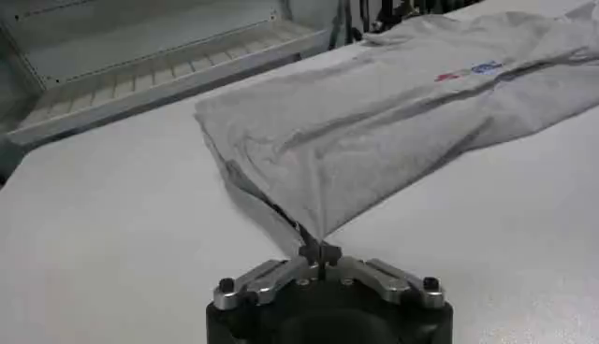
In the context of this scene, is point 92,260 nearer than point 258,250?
No

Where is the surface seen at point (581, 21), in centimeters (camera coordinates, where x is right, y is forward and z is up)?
(42.9, 47.1, 23.7)

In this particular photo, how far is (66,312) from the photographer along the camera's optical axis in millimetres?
228

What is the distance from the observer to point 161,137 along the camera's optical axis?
436mm

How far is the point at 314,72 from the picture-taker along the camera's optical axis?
19.90 inches

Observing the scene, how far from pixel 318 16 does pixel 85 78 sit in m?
0.921

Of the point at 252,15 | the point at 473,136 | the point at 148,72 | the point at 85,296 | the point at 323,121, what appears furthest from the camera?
the point at 252,15

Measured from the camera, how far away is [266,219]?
265 millimetres

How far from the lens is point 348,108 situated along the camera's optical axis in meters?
0.397

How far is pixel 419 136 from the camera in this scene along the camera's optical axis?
31.8 centimetres

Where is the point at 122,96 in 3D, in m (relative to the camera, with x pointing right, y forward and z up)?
(-0.481, 0.826, 0.214)

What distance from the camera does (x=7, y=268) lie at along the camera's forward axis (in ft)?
0.919

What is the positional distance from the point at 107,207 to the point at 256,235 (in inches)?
7.32

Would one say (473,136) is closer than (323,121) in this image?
Yes

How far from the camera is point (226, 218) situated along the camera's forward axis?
0.278 meters

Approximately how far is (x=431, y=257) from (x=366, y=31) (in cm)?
108.3

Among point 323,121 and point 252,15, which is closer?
point 323,121

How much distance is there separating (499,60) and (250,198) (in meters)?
0.402

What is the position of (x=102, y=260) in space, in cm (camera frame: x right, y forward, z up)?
(-17.2, 26.5, -7.3)

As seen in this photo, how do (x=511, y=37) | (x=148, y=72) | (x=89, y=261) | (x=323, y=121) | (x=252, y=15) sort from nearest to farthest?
1. (x=89, y=261)
2. (x=323, y=121)
3. (x=511, y=37)
4. (x=148, y=72)
5. (x=252, y=15)

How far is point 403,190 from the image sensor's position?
262 millimetres

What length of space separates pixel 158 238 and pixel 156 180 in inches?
3.88

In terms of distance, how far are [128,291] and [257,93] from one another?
0.337 m
